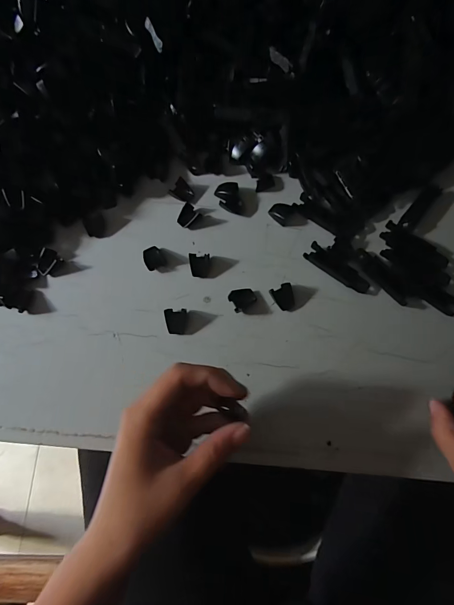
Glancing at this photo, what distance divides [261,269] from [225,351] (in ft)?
0.280

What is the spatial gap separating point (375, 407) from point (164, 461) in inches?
7.05

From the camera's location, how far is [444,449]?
24.4 centimetres

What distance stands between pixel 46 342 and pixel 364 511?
39.1 cm

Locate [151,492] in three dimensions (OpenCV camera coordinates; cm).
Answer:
(-4.3, 10.8, 19.3)

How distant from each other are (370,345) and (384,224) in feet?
0.399

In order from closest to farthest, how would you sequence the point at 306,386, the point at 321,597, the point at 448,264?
the point at 306,386 → the point at 448,264 → the point at 321,597

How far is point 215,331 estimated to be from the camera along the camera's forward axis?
0.305 meters

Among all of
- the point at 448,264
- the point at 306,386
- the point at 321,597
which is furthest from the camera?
the point at 321,597

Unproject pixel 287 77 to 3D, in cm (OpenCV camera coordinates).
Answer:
(6.3, -23.3, 35.0)

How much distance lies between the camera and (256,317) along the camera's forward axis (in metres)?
0.308

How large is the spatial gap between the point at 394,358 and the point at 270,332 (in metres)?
0.108

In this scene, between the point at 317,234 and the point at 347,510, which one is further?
the point at 347,510

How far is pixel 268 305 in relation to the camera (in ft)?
1.019

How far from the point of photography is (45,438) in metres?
0.283

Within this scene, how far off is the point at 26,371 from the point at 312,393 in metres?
0.249

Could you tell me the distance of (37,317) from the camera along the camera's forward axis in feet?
1.019

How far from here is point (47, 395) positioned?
0.292 metres

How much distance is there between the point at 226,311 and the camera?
0.310 m

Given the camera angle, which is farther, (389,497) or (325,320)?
(389,497)

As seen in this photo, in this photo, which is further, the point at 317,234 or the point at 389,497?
the point at 389,497

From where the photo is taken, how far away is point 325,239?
32.7 cm

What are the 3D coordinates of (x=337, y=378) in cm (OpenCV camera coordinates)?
(9.5, 6.5, 29.1)
